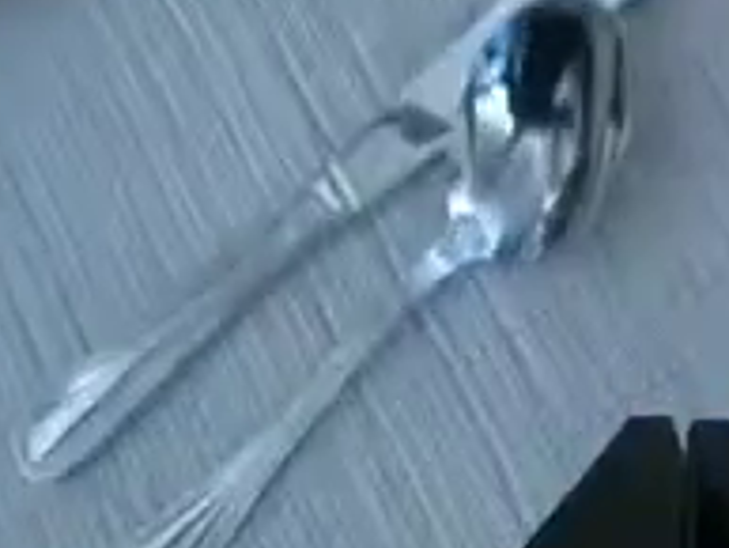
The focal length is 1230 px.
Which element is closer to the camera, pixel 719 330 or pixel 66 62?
pixel 719 330

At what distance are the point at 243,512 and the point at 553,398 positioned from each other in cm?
7.9

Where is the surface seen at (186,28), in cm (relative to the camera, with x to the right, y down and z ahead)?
(-3.9, -5.6, 29.3)

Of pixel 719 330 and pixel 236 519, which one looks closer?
pixel 719 330

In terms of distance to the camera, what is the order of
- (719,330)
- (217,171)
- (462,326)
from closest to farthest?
1. (719,330)
2. (462,326)
3. (217,171)

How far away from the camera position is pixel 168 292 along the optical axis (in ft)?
0.957

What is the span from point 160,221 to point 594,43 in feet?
0.370

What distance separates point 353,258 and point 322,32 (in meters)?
0.050

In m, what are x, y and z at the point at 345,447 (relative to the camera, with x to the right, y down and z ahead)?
(-0.003, 0.036, 0.263)

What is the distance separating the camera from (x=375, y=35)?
26.4 centimetres

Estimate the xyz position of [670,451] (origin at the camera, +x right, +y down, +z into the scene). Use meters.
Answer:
(0.024, 0.014, 0.095)

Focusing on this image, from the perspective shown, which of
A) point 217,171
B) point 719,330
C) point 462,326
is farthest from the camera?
point 217,171

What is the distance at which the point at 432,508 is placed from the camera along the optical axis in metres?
0.250

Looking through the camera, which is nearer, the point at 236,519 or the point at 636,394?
the point at 636,394

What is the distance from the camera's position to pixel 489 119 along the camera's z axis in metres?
0.247

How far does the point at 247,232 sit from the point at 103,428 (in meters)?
0.059

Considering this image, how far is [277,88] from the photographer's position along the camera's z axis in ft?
0.911

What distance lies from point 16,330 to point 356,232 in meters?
0.101

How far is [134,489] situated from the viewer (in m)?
0.294

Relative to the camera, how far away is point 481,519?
24.4cm

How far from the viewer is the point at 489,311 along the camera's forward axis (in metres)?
0.245

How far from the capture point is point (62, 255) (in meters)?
0.311

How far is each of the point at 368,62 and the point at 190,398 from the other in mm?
85
